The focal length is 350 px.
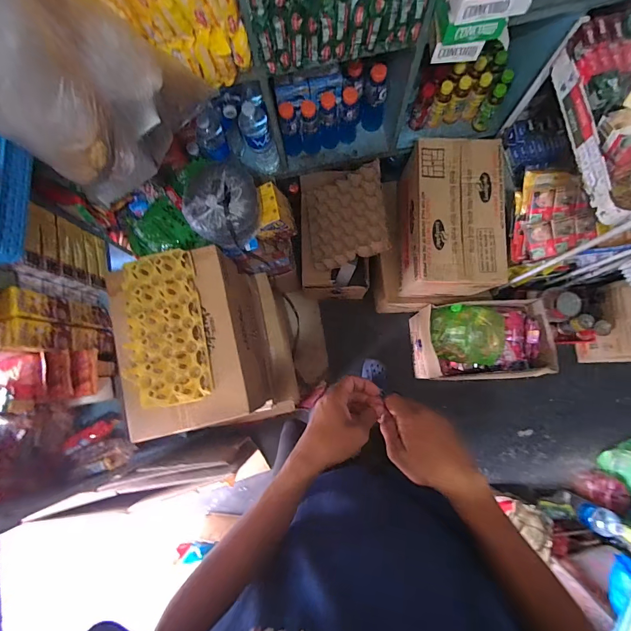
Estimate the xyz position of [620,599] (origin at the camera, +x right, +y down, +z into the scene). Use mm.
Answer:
(693, 644, 805)

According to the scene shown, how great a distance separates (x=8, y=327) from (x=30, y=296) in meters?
0.065

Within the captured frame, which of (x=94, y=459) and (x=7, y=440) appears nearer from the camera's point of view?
(x=7, y=440)

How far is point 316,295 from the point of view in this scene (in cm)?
138.9

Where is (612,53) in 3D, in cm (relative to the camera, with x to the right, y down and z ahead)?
(57.4, -50.6, 68.4)

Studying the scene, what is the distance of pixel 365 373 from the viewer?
4.395 ft

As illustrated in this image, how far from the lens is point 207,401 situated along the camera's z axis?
65.1cm

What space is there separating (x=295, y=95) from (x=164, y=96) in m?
0.429

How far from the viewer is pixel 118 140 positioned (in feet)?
1.838

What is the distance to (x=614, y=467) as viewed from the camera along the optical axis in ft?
3.954

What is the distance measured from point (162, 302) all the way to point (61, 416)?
1.076 ft

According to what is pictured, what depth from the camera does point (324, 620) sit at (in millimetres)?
249

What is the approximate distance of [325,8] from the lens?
2.031 ft

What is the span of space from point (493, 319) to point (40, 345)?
3.753 ft

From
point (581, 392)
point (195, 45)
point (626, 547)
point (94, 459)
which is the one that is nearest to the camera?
point (195, 45)

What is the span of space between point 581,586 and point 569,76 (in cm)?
118.3

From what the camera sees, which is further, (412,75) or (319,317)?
(319,317)

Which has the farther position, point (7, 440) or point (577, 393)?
point (577, 393)

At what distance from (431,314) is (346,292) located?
322mm

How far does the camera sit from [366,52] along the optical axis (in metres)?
0.714

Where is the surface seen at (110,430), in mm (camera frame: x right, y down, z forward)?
(-445, 249, 768)

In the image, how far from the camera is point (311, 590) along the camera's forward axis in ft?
0.932

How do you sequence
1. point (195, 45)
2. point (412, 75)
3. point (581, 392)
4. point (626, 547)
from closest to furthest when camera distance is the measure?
point (195, 45)
point (412, 75)
point (626, 547)
point (581, 392)
